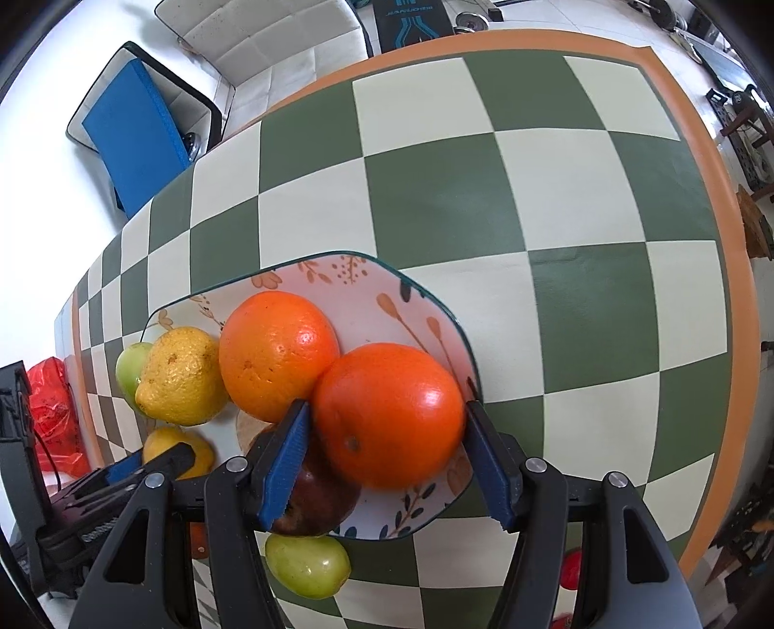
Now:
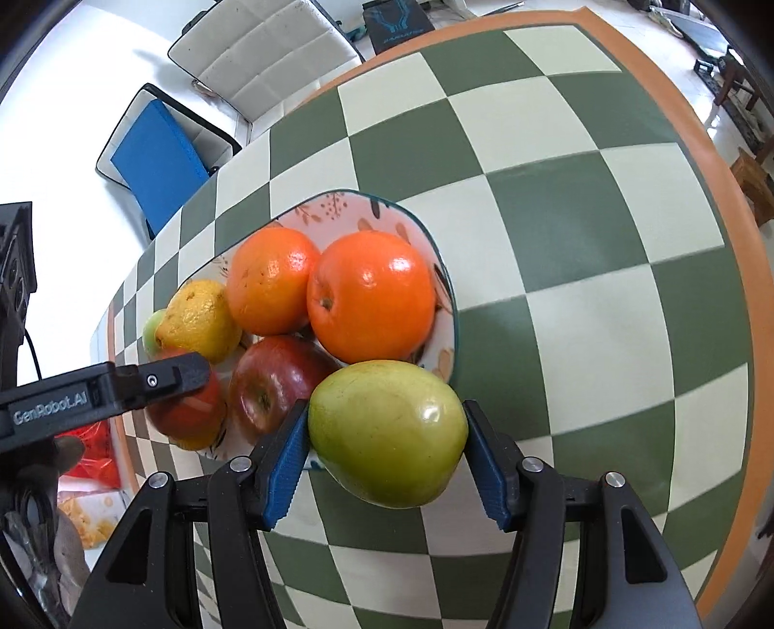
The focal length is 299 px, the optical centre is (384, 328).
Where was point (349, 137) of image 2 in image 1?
[364, 158]
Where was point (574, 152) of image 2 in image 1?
[622, 241]
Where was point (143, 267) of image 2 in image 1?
[109, 260]
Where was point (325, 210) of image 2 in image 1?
[337, 272]
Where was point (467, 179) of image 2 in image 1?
[507, 254]
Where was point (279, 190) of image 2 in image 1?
[269, 213]
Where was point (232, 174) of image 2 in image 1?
[213, 173]
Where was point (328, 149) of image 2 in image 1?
[337, 168]
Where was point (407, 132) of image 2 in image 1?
[440, 170]
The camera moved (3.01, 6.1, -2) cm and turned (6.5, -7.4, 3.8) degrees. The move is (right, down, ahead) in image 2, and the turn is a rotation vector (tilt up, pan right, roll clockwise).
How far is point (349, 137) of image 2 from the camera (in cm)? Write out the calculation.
Same point in image 1: (364, 158)
Lens distortion: too large to triangulate
Depth by eye ≈ 19.4 cm
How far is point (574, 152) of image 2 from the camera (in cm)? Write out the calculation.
Same point in image 1: (622, 241)
Lens distortion: too large to triangulate
Depth by eye ≈ 13.0 cm
